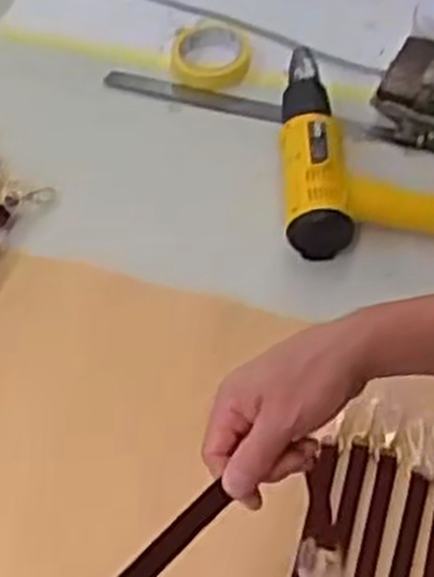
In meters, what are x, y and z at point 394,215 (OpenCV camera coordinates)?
(0.177, -0.074, 0.998)

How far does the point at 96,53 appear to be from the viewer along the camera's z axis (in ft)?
4.208

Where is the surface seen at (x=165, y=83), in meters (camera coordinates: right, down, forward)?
(-0.064, -0.257, 1.214)

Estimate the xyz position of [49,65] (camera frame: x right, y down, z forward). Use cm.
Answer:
(-22.0, -29.3, 126.1)

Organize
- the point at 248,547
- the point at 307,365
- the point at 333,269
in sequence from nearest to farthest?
1. the point at 307,365
2. the point at 248,547
3. the point at 333,269

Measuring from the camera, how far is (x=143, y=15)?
4.278 feet

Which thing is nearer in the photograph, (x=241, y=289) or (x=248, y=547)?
(x=248, y=547)

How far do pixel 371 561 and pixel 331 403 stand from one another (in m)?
0.323

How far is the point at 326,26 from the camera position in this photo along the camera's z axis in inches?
49.17

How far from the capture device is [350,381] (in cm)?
57.3

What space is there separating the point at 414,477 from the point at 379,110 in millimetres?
454

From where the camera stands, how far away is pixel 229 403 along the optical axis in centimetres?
58.3

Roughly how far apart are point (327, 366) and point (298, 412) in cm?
3.2

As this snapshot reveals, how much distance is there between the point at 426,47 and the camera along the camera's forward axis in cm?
111.0

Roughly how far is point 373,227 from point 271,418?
1.502 ft

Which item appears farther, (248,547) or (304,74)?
(304,74)

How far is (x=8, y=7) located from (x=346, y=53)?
46.5 centimetres

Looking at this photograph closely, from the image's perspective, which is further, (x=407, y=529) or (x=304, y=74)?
(x=304, y=74)

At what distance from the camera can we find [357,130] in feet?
3.663

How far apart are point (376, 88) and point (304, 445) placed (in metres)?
0.662

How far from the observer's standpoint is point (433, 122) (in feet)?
3.563

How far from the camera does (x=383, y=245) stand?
99.8cm

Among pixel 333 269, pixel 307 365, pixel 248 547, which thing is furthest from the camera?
pixel 333 269
